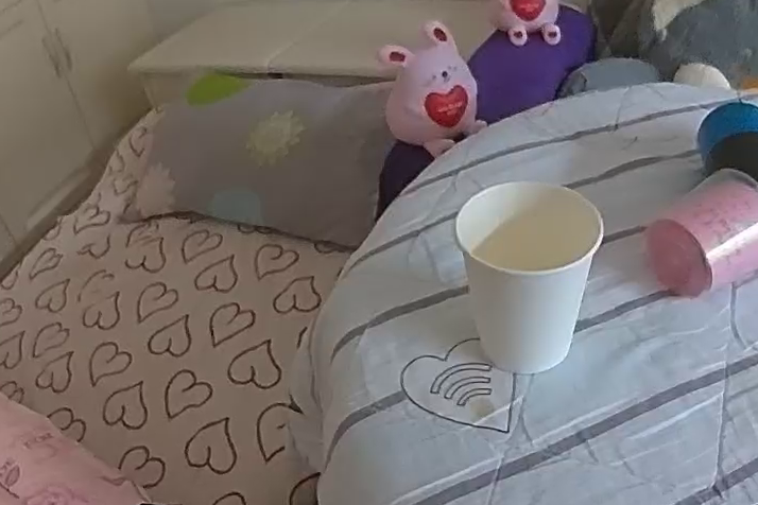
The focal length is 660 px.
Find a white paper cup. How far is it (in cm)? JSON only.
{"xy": [531, 239], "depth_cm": 35.0}
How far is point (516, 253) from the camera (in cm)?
35.5
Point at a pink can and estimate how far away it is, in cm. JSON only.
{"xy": [720, 233], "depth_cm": 36.3}
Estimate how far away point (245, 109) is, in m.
1.20
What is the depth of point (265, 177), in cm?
113.9
